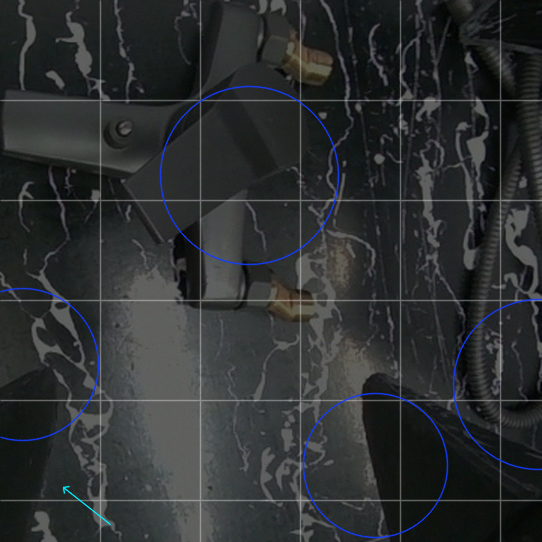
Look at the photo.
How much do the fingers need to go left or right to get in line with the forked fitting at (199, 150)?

left by 5 mm

